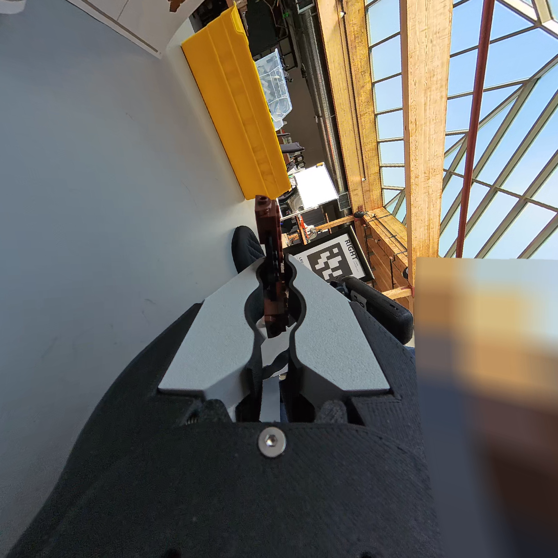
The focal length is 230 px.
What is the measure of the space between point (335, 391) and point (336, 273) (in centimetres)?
94.3

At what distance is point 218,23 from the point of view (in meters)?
0.36

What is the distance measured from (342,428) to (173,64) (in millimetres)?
456

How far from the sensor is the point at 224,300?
97 millimetres

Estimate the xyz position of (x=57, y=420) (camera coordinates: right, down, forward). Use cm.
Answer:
(-8.4, 5.4, 8.8)

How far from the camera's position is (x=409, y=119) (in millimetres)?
3724

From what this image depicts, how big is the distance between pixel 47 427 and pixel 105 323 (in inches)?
1.80

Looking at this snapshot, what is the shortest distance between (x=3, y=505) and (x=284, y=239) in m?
4.71

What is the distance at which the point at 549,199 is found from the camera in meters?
4.35

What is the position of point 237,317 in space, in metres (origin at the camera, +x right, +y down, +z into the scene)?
(-0.016, 0.015, 0.088)

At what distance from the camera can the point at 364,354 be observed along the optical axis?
0.242 feet

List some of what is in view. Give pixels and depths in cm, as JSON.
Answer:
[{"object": "framed marker board", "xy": [332, 259], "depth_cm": 99.3}, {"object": "yellow bin", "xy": [238, 121], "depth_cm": 43.0}, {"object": "grey table", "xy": [90, 211], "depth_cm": 12.9}, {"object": "lego assembly", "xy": [268, 235], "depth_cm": 11.5}]

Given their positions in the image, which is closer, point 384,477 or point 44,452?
point 384,477

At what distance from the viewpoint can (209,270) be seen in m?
0.25

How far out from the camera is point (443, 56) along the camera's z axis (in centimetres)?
329.4

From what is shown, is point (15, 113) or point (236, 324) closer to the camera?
point (236, 324)

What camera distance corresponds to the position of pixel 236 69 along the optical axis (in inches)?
15.25

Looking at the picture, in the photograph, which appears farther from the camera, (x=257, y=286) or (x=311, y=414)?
(x=311, y=414)
